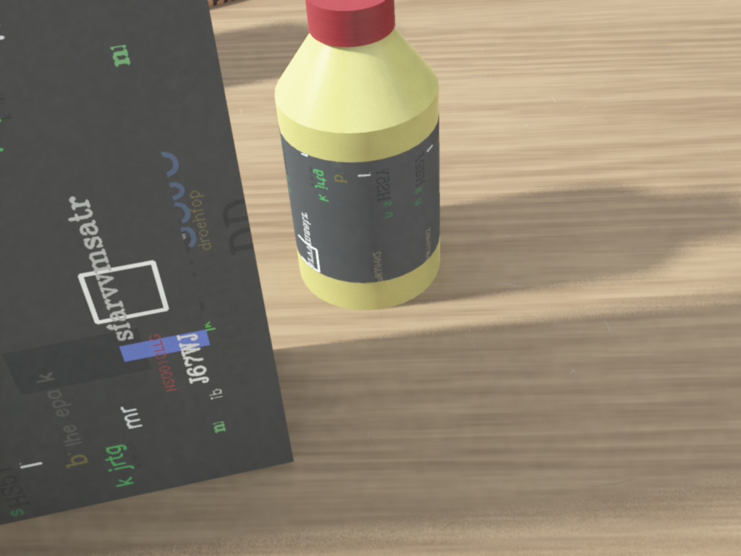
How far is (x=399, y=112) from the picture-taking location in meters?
0.316

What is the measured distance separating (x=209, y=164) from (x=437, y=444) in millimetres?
139

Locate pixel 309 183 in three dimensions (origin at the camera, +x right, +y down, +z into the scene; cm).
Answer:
(-2.2, -3.4, 33.6)

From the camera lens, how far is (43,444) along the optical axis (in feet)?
0.934

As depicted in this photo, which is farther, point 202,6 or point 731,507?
point 731,507

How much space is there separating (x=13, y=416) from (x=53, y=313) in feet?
0.141

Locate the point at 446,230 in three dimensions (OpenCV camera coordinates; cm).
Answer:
(3.3, -2.1, 40.4)

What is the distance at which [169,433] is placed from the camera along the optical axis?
0.294 metres

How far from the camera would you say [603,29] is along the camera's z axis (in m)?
0.528

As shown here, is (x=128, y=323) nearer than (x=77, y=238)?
No

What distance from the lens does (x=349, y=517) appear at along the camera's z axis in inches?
11.84

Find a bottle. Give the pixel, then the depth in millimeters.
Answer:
[361, 156], 320 millimeters

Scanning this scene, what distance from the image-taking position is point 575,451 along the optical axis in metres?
0.315

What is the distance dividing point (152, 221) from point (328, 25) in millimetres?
104

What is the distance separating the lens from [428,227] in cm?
35.8

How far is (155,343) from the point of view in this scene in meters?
0.267

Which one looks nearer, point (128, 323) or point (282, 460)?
point (128, 323)
